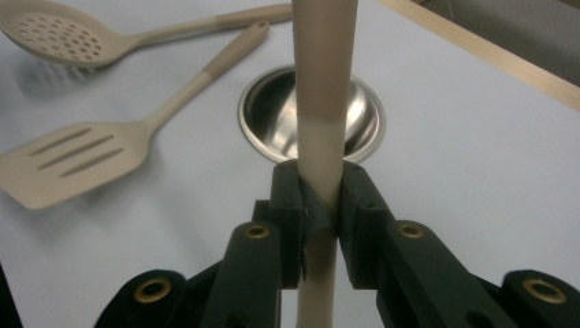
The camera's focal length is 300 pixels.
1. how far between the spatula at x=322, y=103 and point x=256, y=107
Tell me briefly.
They're about 9.2 inches apart.
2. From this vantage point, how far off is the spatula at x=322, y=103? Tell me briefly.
Estimated at 2.8 inches.
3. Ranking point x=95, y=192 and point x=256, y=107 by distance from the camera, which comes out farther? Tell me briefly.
point x=256, y=107
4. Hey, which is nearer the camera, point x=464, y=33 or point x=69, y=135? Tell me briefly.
point x=69, y=135
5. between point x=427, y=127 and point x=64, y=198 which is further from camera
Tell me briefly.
Point x=427, y=127 is further away.
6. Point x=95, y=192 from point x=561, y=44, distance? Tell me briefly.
Close to 86.0 inches.
